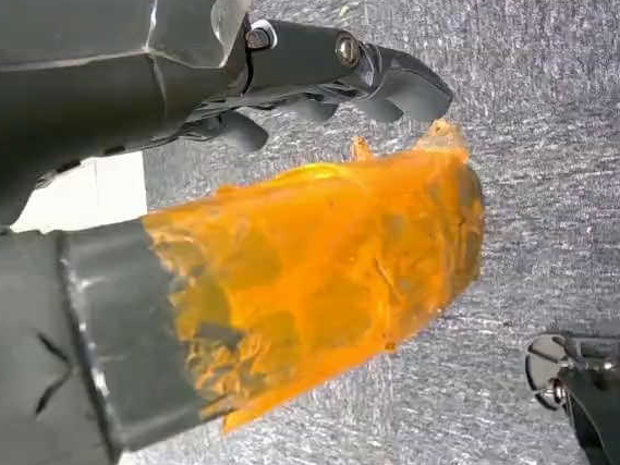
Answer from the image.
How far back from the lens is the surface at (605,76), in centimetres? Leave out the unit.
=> 49.9
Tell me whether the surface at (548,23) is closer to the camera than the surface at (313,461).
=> yes
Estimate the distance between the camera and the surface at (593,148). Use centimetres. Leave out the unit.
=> 51.4
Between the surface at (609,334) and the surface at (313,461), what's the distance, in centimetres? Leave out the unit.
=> 62.0
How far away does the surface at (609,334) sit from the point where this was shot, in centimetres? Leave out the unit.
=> 51.4
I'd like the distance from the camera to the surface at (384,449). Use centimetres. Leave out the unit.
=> 78.4
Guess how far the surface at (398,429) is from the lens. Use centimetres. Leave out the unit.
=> 75.9
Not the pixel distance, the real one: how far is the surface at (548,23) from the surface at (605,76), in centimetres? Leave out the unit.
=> 9.4
